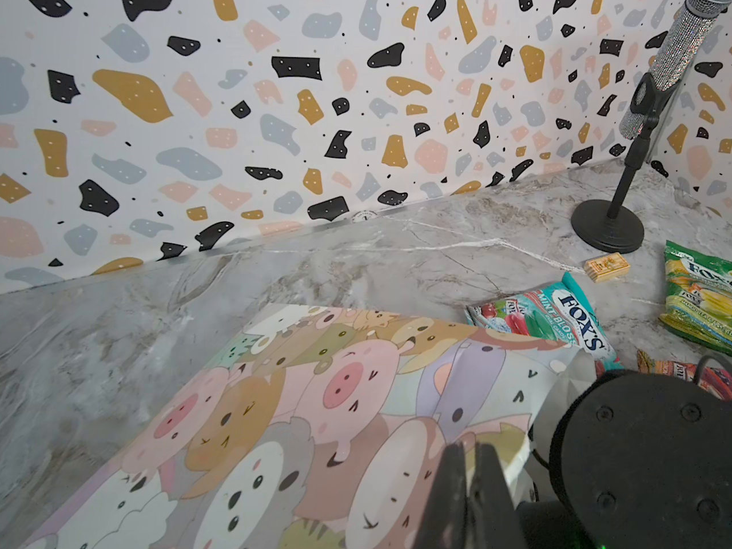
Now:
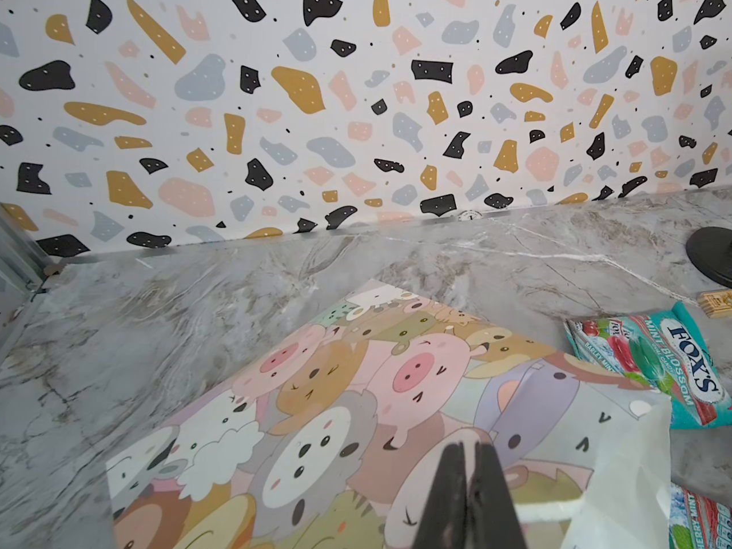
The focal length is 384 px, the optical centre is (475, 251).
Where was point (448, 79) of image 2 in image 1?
[317, 75]
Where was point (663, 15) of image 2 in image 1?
[524, 6]
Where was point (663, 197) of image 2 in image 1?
[548, 177]
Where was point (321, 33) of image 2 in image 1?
[152, 29]
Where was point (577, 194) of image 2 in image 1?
[470, 183]
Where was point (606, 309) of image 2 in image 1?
[504, 289]
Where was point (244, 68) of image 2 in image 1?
[53, 73]
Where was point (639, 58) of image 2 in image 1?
[508, 47]
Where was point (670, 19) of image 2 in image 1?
[531, 9]
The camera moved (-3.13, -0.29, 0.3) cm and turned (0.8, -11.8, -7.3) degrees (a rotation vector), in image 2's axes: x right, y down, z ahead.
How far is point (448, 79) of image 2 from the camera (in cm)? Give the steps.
Same point in image 1: (317, 75)
Lens distortion: small, but non-square pixels can throw off triangulation
Depth by eye ~ 49.4 cm
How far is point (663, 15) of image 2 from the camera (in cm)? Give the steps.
Same point in image 1: (524, 6)
Lens distortion: small, but non-square pixels can throw off triangulation
Depth by eye ~ 50.9 cm
